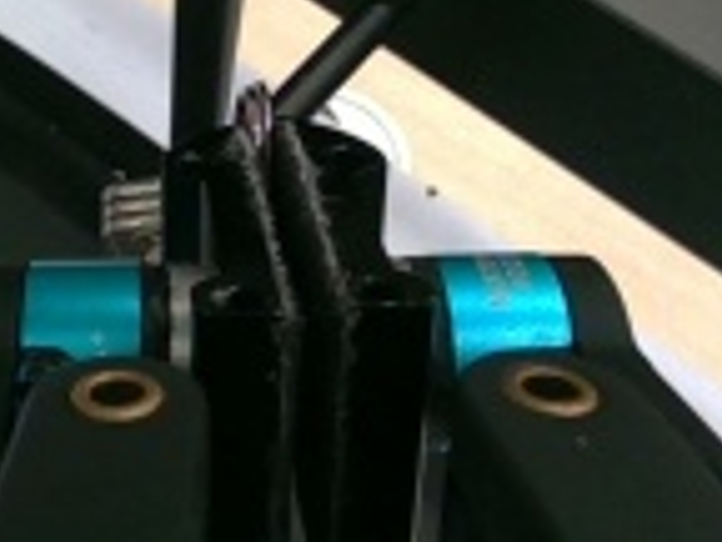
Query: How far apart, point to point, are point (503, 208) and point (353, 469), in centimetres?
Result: approx. 25.5 centimetres
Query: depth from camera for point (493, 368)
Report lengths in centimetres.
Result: approx. 7.8 centimetres
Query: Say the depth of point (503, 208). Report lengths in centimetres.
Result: approx. 33.6 centimetres
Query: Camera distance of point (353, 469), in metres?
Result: approx. 0.087 metres
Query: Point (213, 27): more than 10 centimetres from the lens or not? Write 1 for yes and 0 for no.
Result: 1
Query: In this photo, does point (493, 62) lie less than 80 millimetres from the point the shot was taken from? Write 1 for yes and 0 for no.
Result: 0
